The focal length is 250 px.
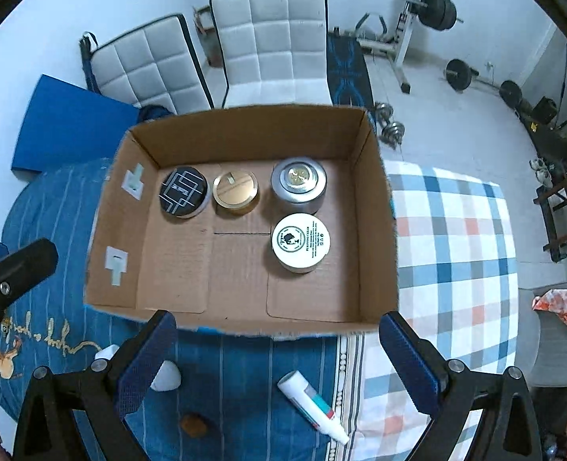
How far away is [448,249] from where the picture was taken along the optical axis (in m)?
0.308

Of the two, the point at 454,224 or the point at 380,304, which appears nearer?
the point at 380,304

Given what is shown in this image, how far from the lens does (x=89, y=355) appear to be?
0.901 ft

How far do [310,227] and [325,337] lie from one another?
5.47 inches

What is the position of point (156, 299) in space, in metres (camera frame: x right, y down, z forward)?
(-0.178, 0.096, 0.302)

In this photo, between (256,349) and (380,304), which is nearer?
(380,304)

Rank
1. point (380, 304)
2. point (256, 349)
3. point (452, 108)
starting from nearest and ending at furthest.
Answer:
point (380, 304)
point (256, 349)
point (452, 108)

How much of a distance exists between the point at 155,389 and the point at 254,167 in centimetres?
35.3

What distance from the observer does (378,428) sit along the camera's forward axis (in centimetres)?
23.5

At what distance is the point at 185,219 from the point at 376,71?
1.783 m

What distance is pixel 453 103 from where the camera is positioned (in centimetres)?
133.8

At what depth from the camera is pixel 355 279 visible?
0.982 feet

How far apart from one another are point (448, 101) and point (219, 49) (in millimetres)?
1643

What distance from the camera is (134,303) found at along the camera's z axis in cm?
29.9

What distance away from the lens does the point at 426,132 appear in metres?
1.235

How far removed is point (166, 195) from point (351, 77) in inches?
51.57

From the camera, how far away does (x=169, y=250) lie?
1.064 feet

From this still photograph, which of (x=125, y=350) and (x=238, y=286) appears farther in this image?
(x=238, y=286)

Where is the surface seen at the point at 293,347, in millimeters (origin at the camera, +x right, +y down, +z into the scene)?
(13, 146, 281)

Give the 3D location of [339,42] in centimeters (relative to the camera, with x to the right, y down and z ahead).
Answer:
(37.4, -124.7, 123.5)

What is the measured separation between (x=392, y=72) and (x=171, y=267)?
193.2 centimetres

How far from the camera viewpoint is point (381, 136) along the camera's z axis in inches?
46.61

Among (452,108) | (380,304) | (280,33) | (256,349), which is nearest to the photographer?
(380,304)
